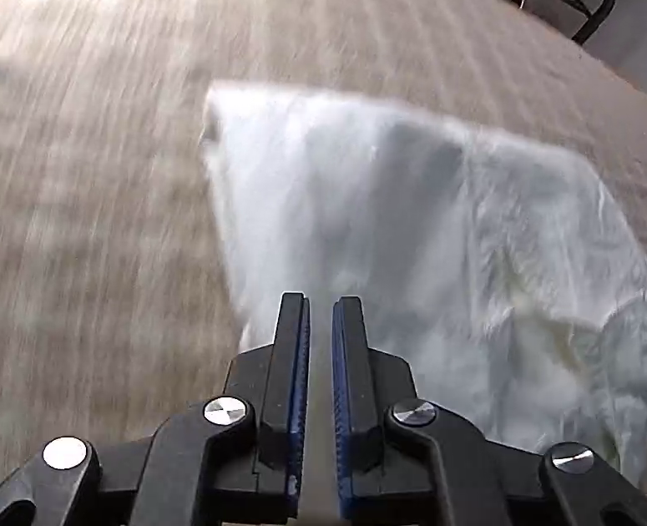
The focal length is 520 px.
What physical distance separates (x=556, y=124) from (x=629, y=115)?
0.238m

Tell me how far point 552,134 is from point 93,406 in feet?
1.373

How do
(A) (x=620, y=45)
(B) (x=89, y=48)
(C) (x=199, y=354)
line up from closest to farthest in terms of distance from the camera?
(C) (x=199, y=354) → (B) (x=89, y=48) → (A) (x=620, y=45)

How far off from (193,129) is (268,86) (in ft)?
0.198

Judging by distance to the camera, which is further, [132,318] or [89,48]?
[89,48]

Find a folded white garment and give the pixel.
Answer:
(452,238)

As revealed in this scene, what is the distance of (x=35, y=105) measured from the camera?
0.724ft

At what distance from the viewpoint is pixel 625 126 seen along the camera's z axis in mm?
540

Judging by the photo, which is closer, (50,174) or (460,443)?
(460,443)

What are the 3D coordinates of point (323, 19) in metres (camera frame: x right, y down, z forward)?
(0.000, -0.178, 0.346)

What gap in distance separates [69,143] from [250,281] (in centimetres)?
11.1

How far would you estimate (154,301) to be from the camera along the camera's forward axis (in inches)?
8.04

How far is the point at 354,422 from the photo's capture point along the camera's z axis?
0.082 m

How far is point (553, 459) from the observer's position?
0.071 meters

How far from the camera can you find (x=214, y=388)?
197mm

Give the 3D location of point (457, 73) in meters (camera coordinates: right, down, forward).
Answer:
(0.113, -0.156, 0.394)

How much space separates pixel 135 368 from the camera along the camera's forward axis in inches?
7.39

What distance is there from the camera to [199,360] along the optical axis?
0.657ft
